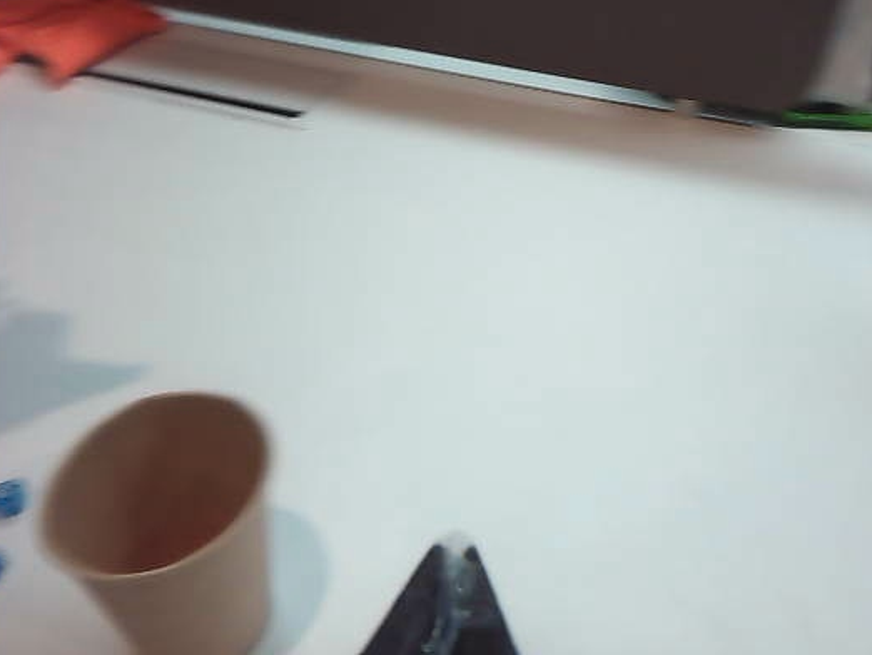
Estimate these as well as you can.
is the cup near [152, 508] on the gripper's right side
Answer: Nope
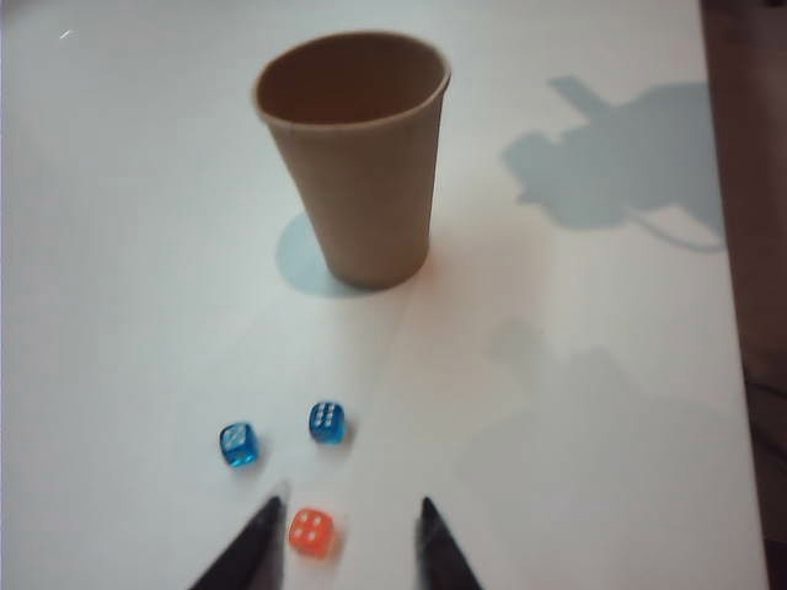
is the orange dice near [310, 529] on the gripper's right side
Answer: Nope
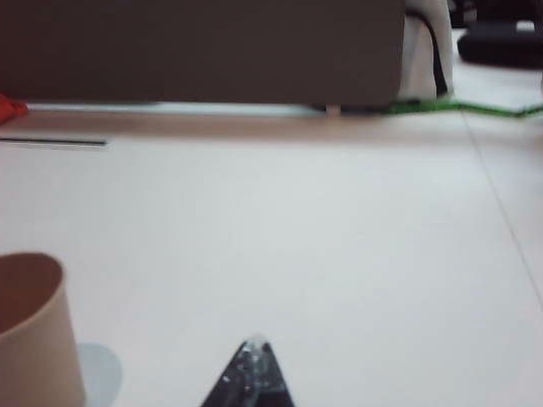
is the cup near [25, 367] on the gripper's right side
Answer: Nope
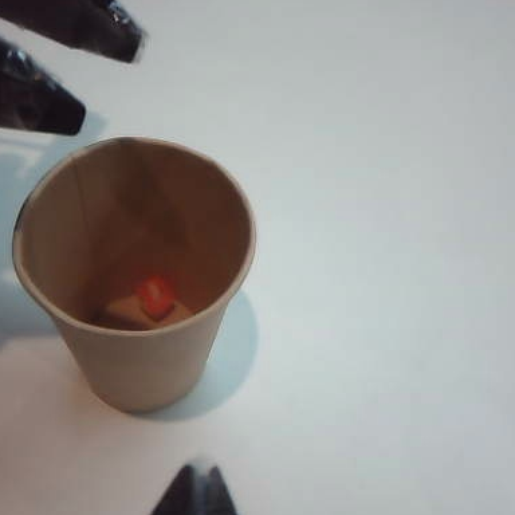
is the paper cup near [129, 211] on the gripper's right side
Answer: Nope
